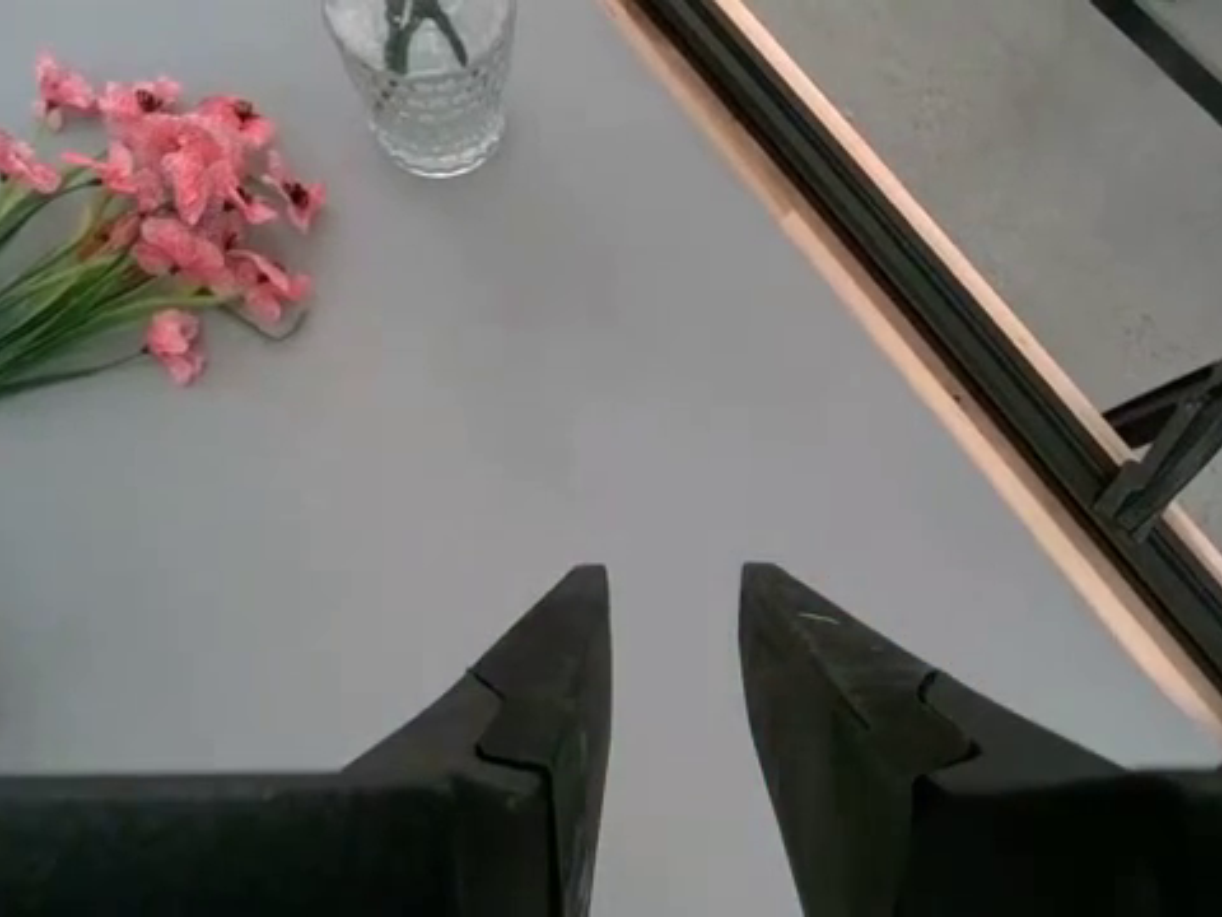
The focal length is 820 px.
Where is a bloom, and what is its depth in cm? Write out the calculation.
Position in the image: (174, 327)
Edges: (156, 314), (202, 369)
Span in pixels = √((202 − 156)² + (369 − 314)²) = 72 px
Actual span ≈ 2.7 cm
Depth = focal length × actual span ÷ span in pixels = 820 × 2.7 ÷ 72 = 30.8 cm
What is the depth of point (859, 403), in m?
0.360
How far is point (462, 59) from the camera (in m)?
0.310
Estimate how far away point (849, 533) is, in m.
0.342
